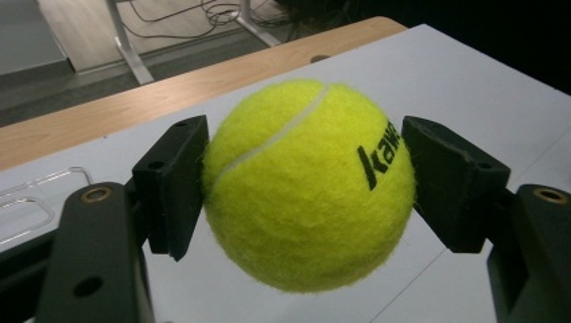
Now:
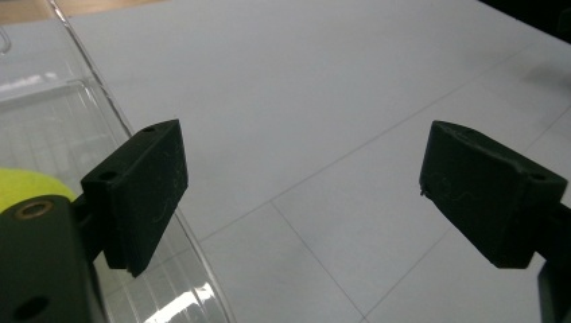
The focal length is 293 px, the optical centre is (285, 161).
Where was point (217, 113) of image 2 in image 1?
hidden
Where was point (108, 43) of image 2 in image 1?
hidden
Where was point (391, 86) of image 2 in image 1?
hidden
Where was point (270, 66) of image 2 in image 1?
hidden
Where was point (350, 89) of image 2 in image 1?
hidden
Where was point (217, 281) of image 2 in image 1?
out of view
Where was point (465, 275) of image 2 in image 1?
out of view
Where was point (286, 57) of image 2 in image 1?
hidden
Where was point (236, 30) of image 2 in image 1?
hidden
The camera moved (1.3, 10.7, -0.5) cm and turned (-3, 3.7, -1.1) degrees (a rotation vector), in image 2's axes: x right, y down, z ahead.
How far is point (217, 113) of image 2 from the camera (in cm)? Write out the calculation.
In image 1: hidden, so can't triangulate
Depth ≈ 24.7 cm
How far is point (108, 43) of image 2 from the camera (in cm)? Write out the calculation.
In image 1: hidden, so can't triangulate
Depth ≈ 28.8 cm
